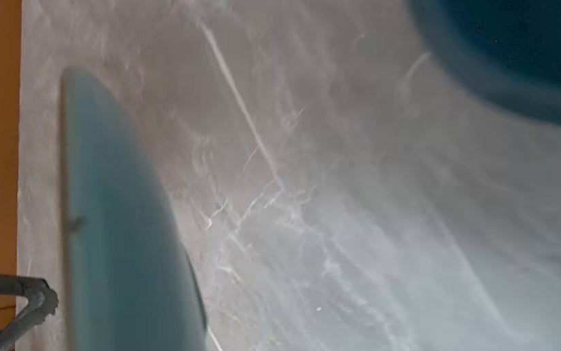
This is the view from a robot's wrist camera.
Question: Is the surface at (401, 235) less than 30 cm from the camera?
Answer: yes

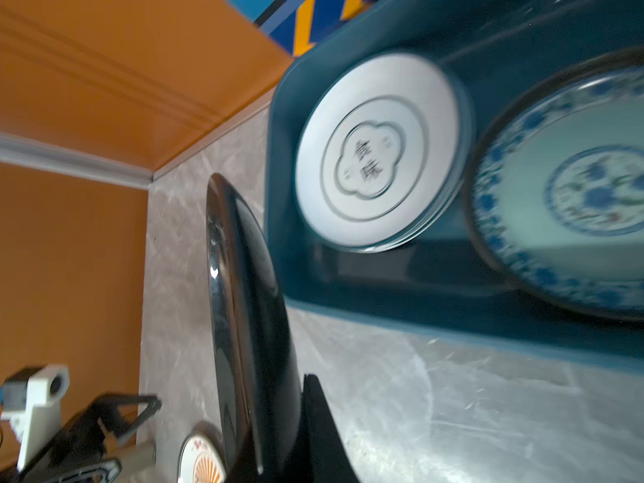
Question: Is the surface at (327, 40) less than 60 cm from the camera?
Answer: yes

